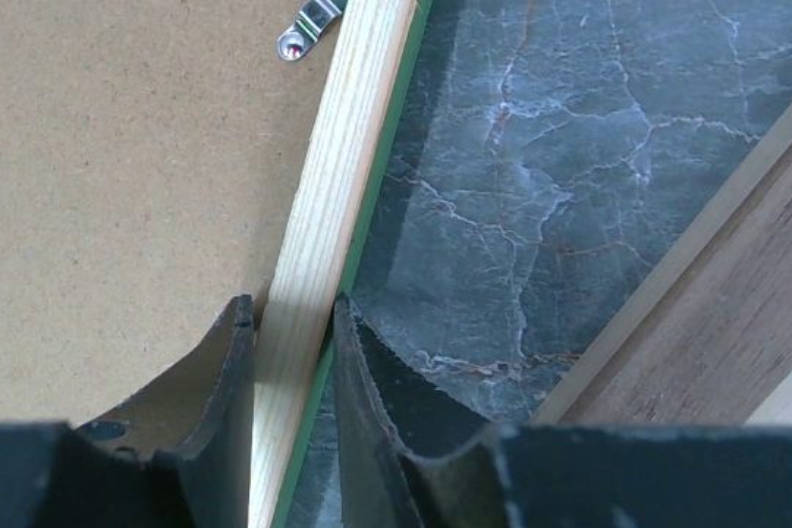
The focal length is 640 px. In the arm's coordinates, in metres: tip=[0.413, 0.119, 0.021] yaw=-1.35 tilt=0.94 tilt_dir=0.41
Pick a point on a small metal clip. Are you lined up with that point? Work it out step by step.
Small metal clip: at (320, 13)
Where the gripper would land if lowered straight down: (296, 309)
Offset right in the image ≈ 0.006 m
Offset up in the image ≈ 0.071 m
Image right, in the arm's axes = (cos(yaw), sin(yaw)) = (cos(-1.35), sin(-1.35)) = (0.219, -0.976)
Image up, in the arm's axes = (-sin(yaw), cos(yaw)) = (0.976, 0.219)
Move = offset right * image right + offset up * image up = 0.006 * (0.219, -0.976) + 0.071 * (0.976, 0.219) = (0.071, 0.010) m
Goal = tip + move = (0.413, 0.119) + (0.071, 0.010) = (0.484, 0.129) m
Distance to move = sqrt(0.071^2 + 0.010^2) = 0.072 m
Lined up (within 0.02 m)? 0.072 >= 0.02, so no
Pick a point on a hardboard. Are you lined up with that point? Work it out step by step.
Hardboard: at (0, 109)
Where the gripper would land if lowered straight down: (296, 309)
Offset right in the image ≈ -0.087 m
Offset up in the image ≈ 0.055 m
Image right, in the arm's axes = (cos(yaw), sin(yaw)) = (cos(-1.35), sin(-1.35)) = (0.219, -0.976)
Image up, in the arm's axes = (-sin(yaw), cos(yaw)) = (0.976, 0.219)
Move = offset right * image right + offset up * image up = -0.087 * (0.219, -0.976) + 0.055 * (0.976, 0.219) = (0.035, 0.097) m
Goal = tip + move = (0.413, 0.119) + (0.035, 0.097) = (0.448, 0.216) m
Distance to move = sqrt(0.035^2 + 0.097^2) = 0.103 m
Lined up (within 0.02 m)? 0.103 >= 0.02, so no
